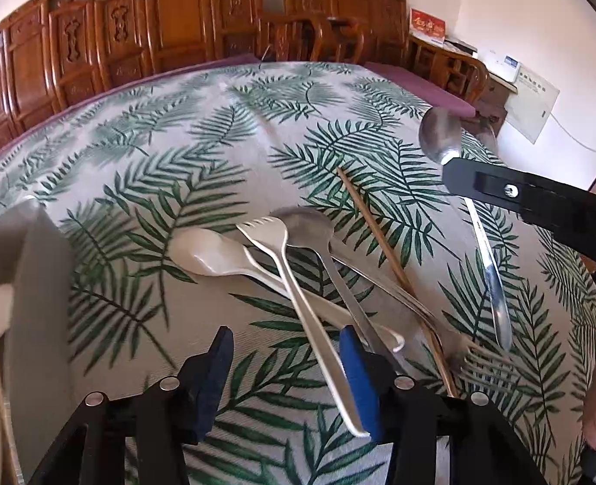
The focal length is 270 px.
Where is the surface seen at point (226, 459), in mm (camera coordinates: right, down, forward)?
(-32, 98, 88)

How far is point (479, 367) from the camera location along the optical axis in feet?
0.408

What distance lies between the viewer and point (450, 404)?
6.4 cm

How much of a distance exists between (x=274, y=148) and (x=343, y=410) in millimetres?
219

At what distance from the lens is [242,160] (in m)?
0.225

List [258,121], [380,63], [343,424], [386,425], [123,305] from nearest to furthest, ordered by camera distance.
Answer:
[386,425]
[343,424]
[123,305]
[258,121]
[380,63]

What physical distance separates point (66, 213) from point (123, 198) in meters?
0.065

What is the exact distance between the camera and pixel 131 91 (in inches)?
14.44

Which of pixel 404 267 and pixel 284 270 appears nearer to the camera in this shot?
pixel 284 270

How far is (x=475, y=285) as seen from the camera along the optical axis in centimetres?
16.4

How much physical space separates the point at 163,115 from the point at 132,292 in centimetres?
25.9

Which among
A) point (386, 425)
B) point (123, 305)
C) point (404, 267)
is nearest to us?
point (386, 425)

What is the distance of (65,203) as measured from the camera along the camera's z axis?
18.0cm

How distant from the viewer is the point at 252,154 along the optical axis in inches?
9.15

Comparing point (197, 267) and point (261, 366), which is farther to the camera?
point (197, 267)

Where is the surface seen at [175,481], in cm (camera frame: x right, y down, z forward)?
(-2.6, 5.0, 3.5)

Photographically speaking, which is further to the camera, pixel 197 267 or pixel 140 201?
pixel 140 201

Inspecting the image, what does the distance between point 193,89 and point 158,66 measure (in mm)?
755

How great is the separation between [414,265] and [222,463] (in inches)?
6.45

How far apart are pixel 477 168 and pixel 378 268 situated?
3.49 inches

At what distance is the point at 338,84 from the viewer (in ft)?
1.320

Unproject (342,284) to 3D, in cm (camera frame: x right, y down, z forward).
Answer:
(2.5, 2.3, 14.4)

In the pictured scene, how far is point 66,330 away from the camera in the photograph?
111mm
